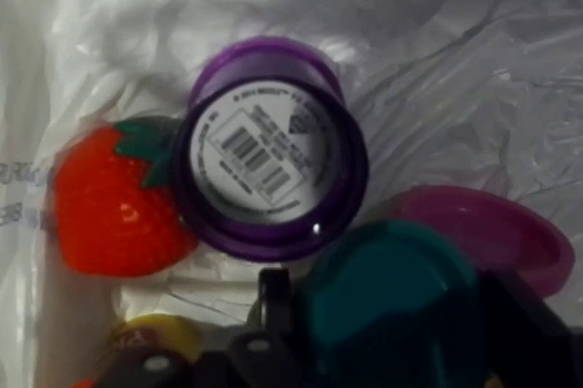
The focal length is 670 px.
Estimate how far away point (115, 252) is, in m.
0.18
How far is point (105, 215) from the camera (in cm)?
18.0
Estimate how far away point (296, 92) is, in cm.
15.2
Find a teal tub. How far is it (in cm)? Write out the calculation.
Location: (397, 314)
Edges: (305, 343), (482, 321)
Apparent span = √((482 − 305)² + (343 − 321)²) = 178 px
Physical span ≈ 4.1 cm
Distance from the camera = focal length × physical span ÷ apparent span = 670 × 4.1 ÷ 178 = 15.4 cm
